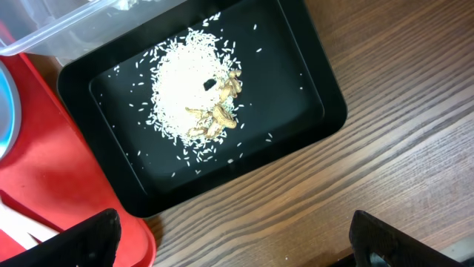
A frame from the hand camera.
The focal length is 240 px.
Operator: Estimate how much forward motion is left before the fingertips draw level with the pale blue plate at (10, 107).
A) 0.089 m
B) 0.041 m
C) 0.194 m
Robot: C
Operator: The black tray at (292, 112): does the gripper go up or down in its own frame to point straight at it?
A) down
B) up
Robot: A
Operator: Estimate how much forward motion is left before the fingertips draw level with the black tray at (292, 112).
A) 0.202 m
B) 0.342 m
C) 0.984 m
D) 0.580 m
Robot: A
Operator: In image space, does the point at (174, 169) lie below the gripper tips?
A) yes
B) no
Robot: B
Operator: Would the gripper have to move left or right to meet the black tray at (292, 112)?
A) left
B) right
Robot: B
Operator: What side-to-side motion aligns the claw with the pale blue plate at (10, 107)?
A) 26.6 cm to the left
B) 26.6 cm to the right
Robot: A
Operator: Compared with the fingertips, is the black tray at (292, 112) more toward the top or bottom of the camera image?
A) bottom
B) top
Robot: B
